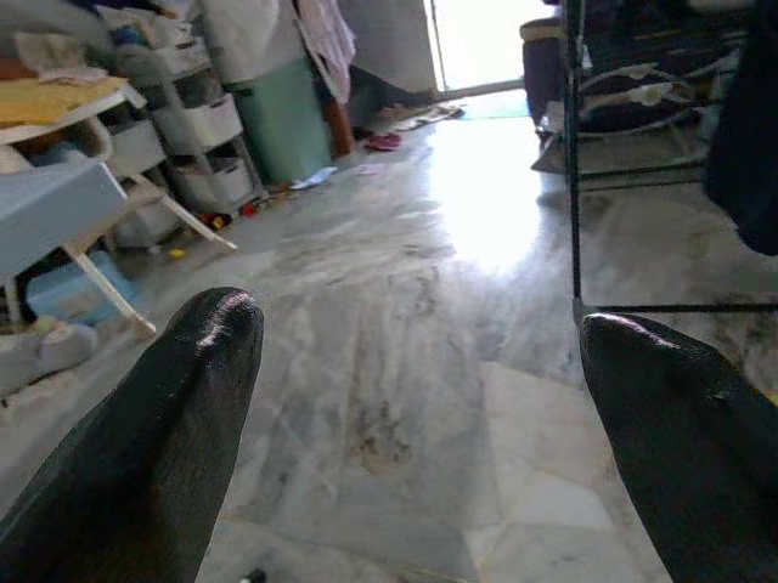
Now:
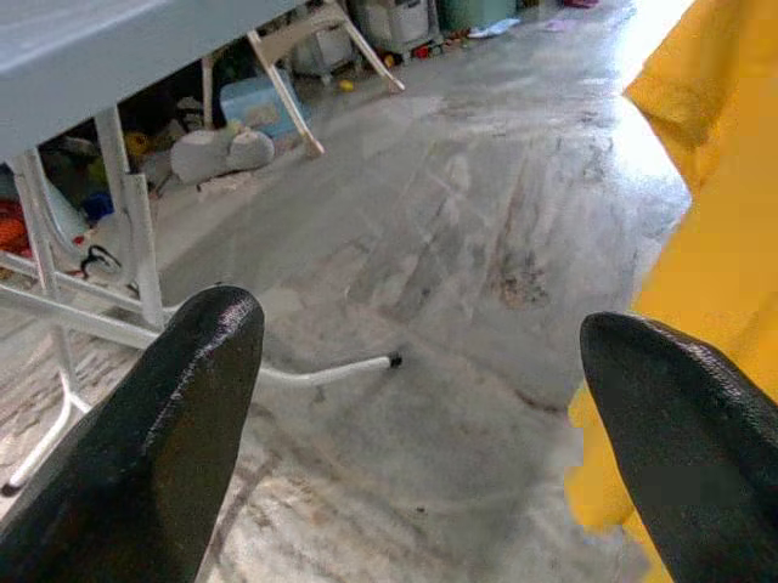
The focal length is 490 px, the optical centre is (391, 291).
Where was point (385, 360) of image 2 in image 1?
[246, 582]
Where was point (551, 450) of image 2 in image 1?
out of view
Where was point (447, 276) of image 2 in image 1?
[304, 451]
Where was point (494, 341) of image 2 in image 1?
[363, 520]
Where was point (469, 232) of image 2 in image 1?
[320, 394]
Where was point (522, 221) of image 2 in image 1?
[370, 370]
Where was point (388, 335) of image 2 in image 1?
[247, 545]
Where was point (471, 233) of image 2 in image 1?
[321, 395]
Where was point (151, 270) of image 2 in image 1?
out of view
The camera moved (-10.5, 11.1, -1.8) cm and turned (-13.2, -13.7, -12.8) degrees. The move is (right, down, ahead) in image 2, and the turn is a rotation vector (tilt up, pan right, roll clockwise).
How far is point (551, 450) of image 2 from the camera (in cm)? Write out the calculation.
In image 1: out of view, so can't triangulate
Estimated depth ≈ 82.5 cm
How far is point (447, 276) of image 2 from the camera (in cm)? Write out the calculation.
In image 1: (304, 451)
Lens distortion: small
Without the rotation = (304, 451) rotated by (13.2, 13.7, 12.8) degrees = (404, 323)
Disparity in y = 323 − 276 = 47 px
Pixels from centre = 323 − 291 = 32 px
Depth = (focal length × move down − pixels from centre × move ahead) ÷ disparity = (490 × 11.1 − 32 × (-1.8)) ÷ 47 = (5439 − (-57.6)) ÷ 47 = 5496.6 ÷ 47 = 116.9 cm
